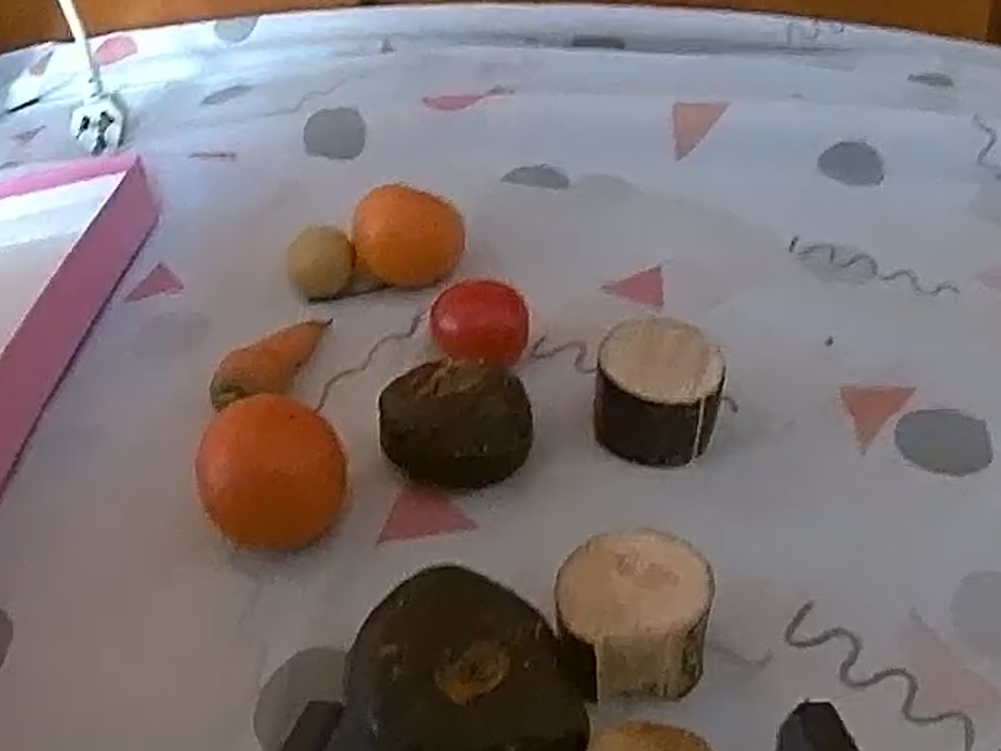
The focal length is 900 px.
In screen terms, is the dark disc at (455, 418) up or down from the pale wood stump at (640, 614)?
up

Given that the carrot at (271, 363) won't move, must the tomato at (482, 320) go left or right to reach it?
left

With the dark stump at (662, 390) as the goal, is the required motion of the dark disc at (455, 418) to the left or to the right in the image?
right

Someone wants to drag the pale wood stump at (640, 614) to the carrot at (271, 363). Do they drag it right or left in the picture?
left

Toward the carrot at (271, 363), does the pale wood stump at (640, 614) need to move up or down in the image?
up

